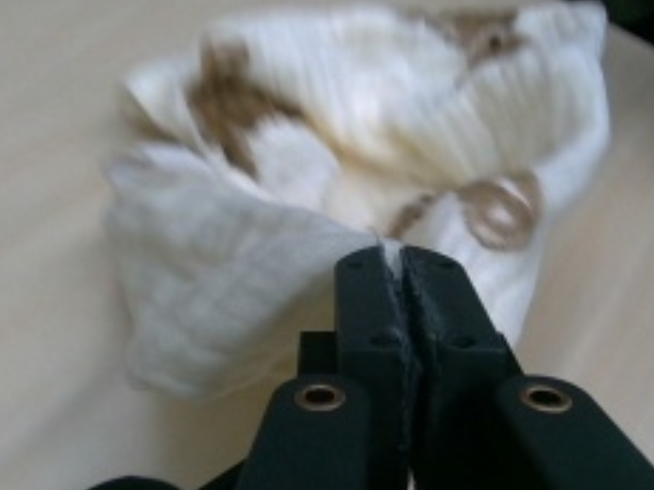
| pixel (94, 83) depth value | 27.1 centimeters. |
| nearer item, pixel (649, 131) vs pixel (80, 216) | Pixel (80, 216). |
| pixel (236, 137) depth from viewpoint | 21.7 centimeters. |
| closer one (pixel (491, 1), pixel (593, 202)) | Pixel (593, 202). |
